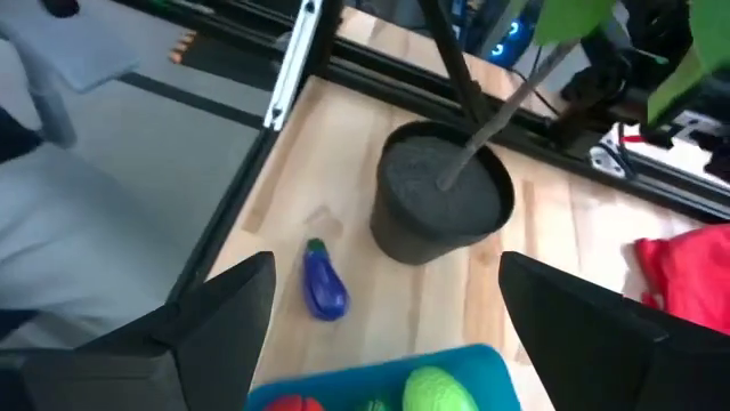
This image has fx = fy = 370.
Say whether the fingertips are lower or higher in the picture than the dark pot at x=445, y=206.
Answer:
Lower.
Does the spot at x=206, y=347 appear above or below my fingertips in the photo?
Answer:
Below.
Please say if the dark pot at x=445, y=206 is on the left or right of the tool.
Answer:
right
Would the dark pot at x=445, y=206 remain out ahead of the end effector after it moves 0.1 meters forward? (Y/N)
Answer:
Y.
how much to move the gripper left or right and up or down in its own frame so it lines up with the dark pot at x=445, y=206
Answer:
0.057 meters to the right, 0.053 meters down.
